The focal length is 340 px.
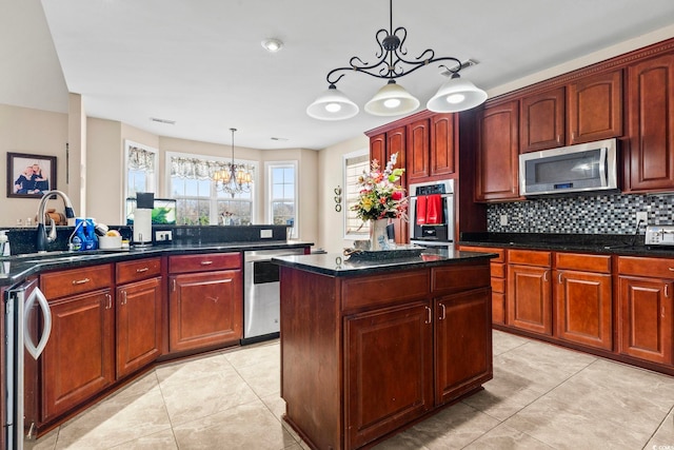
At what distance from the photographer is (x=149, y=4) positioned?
2375 mm

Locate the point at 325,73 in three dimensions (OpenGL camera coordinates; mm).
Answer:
(-116, 1594, -3525)

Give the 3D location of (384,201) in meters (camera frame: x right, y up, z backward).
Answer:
(0.29, 0.14, -2.03)

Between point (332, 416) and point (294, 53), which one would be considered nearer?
point (332, 416)

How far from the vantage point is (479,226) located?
407 cm

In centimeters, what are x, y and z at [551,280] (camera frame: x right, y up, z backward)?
(197, -51, -308)

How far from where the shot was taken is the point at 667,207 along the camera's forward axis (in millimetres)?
2850

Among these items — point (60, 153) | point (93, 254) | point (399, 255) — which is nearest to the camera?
point (399, 255)

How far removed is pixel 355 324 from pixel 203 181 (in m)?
5.82

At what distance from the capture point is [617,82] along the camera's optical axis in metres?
2.85

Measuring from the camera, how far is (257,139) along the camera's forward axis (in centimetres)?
628

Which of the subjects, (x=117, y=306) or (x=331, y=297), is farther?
(x=117, y=306)

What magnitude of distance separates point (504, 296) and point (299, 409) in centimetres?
253

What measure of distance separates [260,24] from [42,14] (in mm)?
1884

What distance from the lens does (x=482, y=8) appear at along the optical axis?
2428 millimetres

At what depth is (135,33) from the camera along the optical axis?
275 cm

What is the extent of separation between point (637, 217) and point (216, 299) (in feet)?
12.6

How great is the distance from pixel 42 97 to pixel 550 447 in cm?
630

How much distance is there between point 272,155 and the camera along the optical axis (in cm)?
710

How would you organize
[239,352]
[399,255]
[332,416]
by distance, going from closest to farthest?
[332,416], [399,255], [239,352]

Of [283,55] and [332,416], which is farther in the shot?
[283,55]

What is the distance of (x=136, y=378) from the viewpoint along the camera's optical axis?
2.51 m

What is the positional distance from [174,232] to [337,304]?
2.48 meters
